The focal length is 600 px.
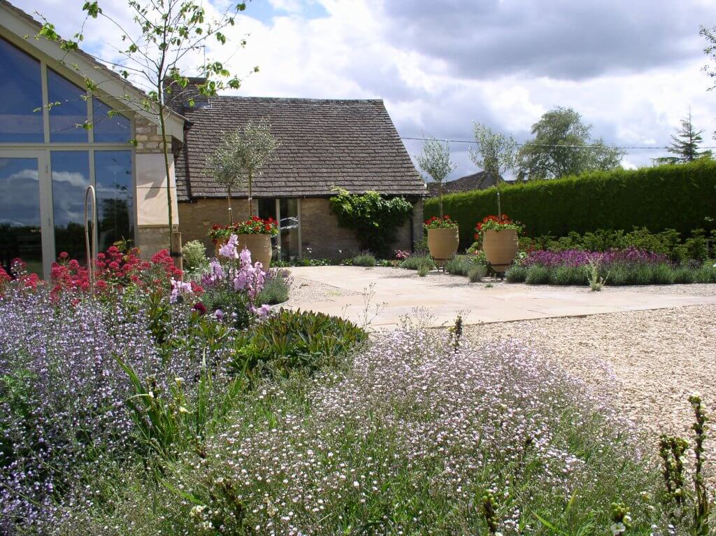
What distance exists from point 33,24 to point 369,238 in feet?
36.1

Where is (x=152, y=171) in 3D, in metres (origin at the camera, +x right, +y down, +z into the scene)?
(-3.21, -1.52, 9.39)

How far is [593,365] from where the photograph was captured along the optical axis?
11.8 ft

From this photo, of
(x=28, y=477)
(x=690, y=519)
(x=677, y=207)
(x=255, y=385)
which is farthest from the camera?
(x=677, y=207)

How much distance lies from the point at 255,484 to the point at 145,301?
10.7ft

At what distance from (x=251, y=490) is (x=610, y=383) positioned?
98.7 inches

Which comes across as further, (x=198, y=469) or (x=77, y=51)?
(x=77, y=51)

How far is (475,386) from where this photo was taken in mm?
2682

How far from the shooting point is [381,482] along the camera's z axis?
1993 mm

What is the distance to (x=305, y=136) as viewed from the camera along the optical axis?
64.7 feet

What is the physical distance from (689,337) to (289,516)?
4.83m

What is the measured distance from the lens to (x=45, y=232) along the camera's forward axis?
9281mm

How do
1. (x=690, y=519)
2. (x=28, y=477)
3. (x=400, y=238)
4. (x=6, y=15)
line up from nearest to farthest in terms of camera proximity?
(x=690, y=519) → (x=28, y=477) → (x=6, y=15) → (x=400, y=238)

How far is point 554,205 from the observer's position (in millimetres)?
17203

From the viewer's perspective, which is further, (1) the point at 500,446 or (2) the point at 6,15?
(2) the point at 6,15

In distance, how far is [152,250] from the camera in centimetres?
935

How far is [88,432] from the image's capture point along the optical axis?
2.65 metres

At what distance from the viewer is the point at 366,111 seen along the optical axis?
2156 centimetres

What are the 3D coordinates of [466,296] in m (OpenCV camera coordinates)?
(1.54, 0.40, 8.58)

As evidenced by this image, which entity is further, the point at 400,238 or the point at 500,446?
the point at 400,238

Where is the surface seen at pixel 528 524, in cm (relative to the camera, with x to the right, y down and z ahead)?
(53, 80, 187)

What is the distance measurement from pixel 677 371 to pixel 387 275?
873 centimetres

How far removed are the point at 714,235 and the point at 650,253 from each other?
253cm
